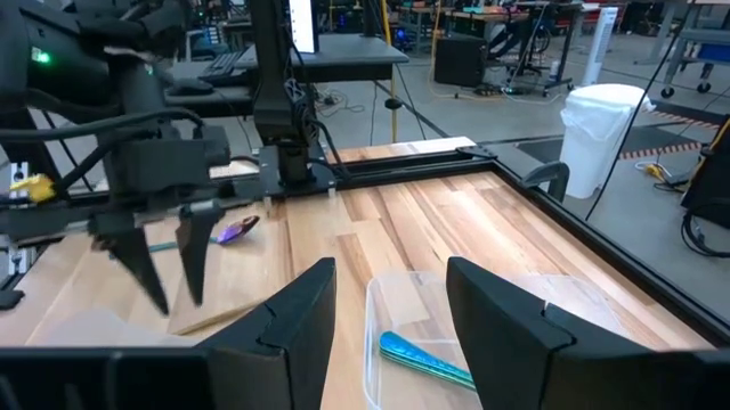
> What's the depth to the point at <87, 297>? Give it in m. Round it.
I'd say 0.44 m.
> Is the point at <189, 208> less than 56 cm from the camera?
Yes.
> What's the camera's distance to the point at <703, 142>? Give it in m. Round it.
About 3.22 m.
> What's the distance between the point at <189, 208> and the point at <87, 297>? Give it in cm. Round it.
Roughly 27 cm in a straight line.
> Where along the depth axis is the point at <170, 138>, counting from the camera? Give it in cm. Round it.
I'd say 29 cm.
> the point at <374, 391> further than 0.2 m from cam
Yes.
